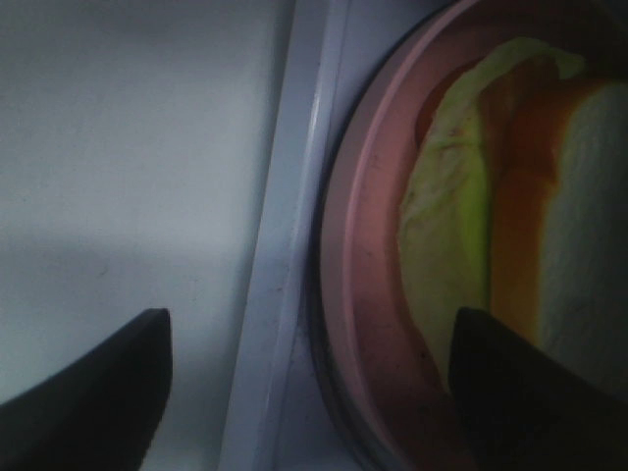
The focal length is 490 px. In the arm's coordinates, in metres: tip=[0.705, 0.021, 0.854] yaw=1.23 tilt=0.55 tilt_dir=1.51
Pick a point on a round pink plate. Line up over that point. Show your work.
Round pink plate: at (363, 274)
Where the gripper would land: (179, 240)
Error right in the picture ~ 0.054 m
Error up in the picture ~ -0.006 m
Picture right, in the arm's axes = (cos(yaw), sin(yaw)) = (cos(1.23), sin(1.23)) = (0.334, 0.942)
Picture up, in the arm's axes = (-sin(yaw), cos(yaw)) = (-0.942, 0.334)
Move = error right * picture right + error up * picture up = 0.054 * (0.334, 0.942) + (-0.006) * (-0.942, 0.334) = (0.024, 0.049) m
New position = tip + move = (0.705, 0.021) + (0.024, 0.049) = (0.729, 0.070) m
Distance to move = sqrt(0.024**2 + 0.049**2) = 0.055 m
Already lined up (within 0.02 m)? 0.055 >= 0.02, so no
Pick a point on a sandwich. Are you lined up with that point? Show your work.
Sandwich: at (549, 216)
Where the gripper would land: (179, 240)
Error right in the picture ~ 0.115 m
Error up in the picture ~ 0.017 m
Picture right, in the arm's axes = (cos(yaw), sin(yaw)) = (cos(1.23), sin(1.23)) = (0.334, 0.942)
Picture up, in the arm's axes = (-sin(yaw), cos(yaw)) = (-0.942, 0.334)
Move = error right * picture right + error up * picture up = 0.115 * (0.334, 0.942) + 0.017 * (-0.942, 0.334) = (0.022, 0.114) m
New position = tip + move = (0.705, 0.021) + (0.022, 0.114) = (0.727, 0.135) m
Distance to move = sqrt(0.022**2 + 0.114**2) = 0.116 m
Lined up (within 0.02 m)? 0.116 >= 0.02, so no
